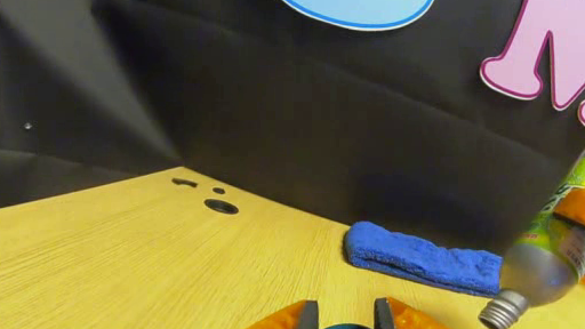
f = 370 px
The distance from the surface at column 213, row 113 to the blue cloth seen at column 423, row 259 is 47.7 centimeters.
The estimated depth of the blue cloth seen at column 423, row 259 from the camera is 54.9 centimeters.
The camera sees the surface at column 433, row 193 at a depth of 65.7 centimeters.
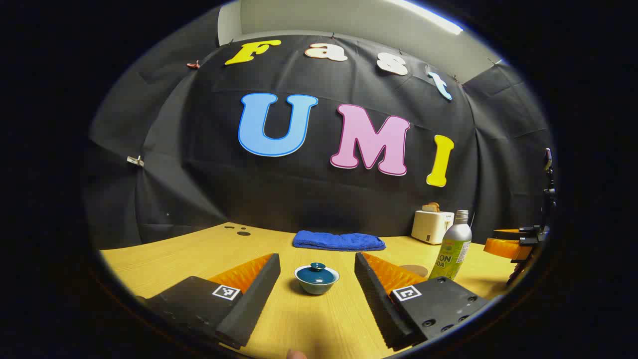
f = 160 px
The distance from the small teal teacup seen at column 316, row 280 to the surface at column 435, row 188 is 89.7 centimeters.
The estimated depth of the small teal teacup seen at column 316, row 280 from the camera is 21.9 centimeters.
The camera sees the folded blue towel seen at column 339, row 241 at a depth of 61.4 centimeters.
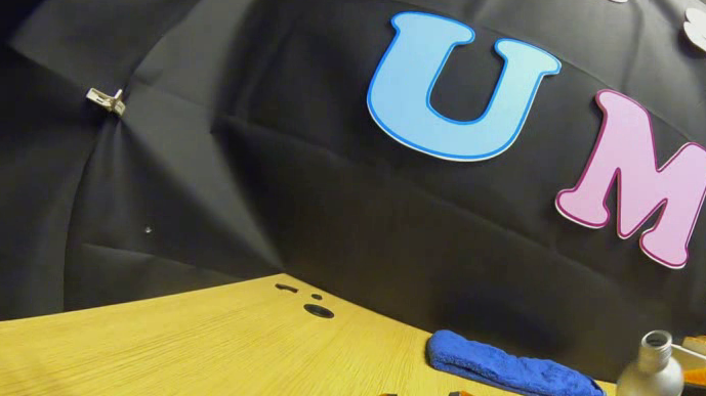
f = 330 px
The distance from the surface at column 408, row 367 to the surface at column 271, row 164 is 53.1 centimeters.
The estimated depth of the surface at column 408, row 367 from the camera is 43.1 centimeters.
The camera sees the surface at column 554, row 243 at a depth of 56.8 centimeters.
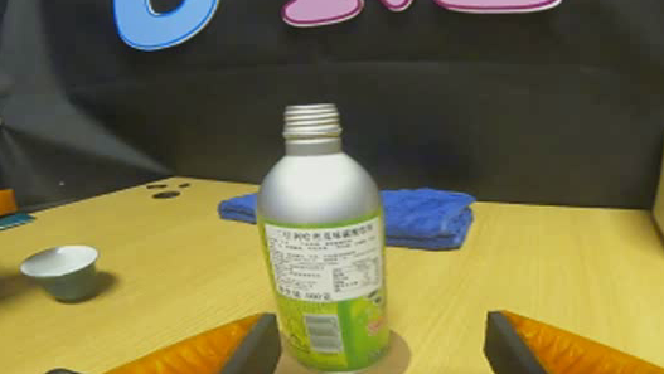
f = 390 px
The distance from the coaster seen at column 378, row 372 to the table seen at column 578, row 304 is 16.6 centimeters.
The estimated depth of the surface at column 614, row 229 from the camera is 35.3 centimeters.
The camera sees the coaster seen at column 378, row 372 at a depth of 20.0 centimeters.
